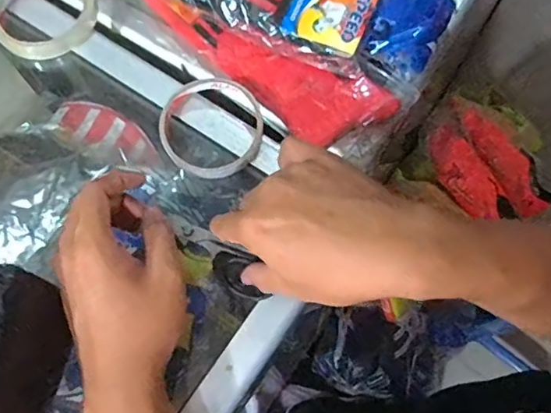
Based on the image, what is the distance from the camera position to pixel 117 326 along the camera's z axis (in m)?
0.339

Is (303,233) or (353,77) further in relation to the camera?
(353,77)

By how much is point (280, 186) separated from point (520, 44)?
1.736 metres

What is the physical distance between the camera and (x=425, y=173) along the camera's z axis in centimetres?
123.2

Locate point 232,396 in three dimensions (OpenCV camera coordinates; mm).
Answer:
(-30, 136, 382)

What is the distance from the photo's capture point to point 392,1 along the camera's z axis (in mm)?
463

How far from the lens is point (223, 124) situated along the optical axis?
0.450 metres

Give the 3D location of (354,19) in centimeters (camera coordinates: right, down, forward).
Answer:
(6.7, -15.7, 45.3)

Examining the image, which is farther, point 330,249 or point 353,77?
point 353,77

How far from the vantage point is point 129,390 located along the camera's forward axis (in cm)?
33.2

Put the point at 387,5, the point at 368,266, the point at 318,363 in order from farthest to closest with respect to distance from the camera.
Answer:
the point at 318,363 > the point at 387,5 > the point at 368,266

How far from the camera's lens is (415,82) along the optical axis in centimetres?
47.4

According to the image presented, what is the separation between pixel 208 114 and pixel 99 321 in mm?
194

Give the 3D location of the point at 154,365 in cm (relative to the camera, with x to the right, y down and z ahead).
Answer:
(-7.6, 10.0, 34.0)

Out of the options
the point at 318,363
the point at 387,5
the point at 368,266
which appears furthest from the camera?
the point at 318,363

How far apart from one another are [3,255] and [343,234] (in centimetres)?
32.4

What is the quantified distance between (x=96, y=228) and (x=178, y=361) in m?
0.143

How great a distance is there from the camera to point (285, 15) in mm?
465

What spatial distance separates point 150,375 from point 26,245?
21.3cm

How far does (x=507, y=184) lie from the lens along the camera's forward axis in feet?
3.830

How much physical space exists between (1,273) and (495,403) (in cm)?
86.3

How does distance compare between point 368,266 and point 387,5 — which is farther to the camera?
point 387,5

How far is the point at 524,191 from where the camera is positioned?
3.821 feet
